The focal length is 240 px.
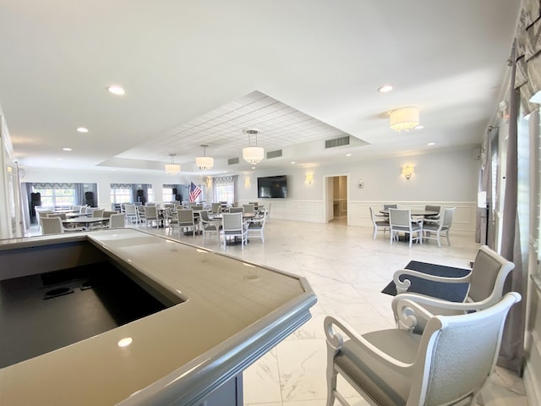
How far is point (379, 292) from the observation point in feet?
9.82

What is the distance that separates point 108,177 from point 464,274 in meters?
13.8

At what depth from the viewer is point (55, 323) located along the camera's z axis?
1068 millimetres

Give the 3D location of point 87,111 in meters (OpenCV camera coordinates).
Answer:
(-2.46, -1.23, 3.17)

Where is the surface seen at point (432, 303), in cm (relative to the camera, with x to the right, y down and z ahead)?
(93, 58, 136)

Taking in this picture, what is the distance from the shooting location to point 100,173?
11281mm

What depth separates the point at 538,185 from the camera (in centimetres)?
155

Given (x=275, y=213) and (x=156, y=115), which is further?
(x=275, y=213)

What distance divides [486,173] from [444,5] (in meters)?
3.92

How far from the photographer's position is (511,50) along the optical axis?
1.92 meters

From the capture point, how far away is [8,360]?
2.70 ft

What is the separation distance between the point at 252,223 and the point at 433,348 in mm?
6345

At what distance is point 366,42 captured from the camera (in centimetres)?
183

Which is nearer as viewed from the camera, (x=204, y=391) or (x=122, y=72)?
(x=204, y=391)

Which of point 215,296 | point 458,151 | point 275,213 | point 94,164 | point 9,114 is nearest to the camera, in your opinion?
point 215,296

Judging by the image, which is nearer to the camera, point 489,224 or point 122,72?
point 122,72

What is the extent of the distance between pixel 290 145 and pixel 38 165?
943 cm

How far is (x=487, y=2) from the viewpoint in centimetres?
149

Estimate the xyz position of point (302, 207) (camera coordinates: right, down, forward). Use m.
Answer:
(1.38, 0.20, 10.29)

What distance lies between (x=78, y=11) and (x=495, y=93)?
13.7 feet

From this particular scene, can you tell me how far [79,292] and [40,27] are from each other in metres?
1.77

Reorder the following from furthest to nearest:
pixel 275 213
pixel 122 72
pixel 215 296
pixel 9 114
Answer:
1. pixel 275 213
2. pixel 9 114
3. pixel 122 72
4. pixel 215 296

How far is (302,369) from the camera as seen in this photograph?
175 centimetres
